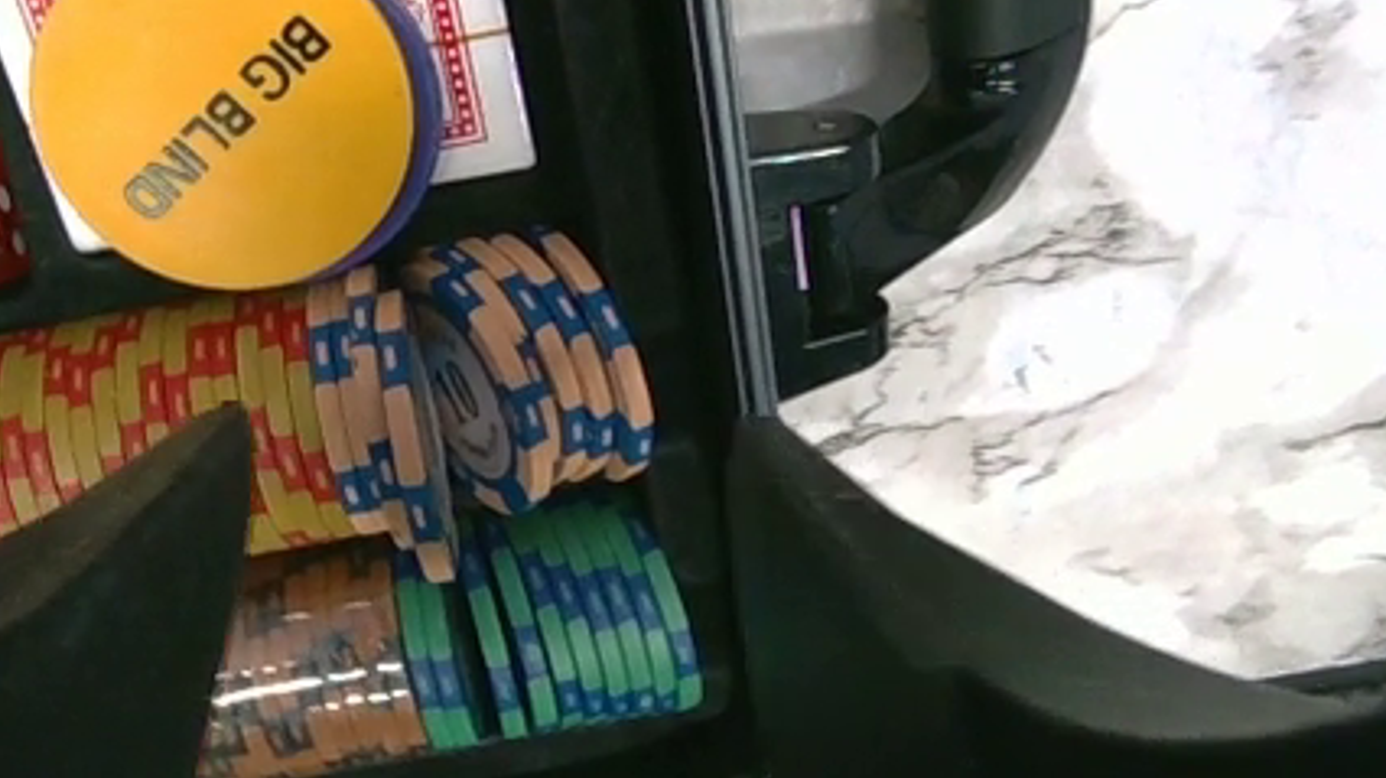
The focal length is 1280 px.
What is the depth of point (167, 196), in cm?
16.4
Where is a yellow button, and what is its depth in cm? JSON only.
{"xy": [222, 89], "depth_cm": 15.8}
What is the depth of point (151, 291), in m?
0.182
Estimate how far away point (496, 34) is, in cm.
16.5
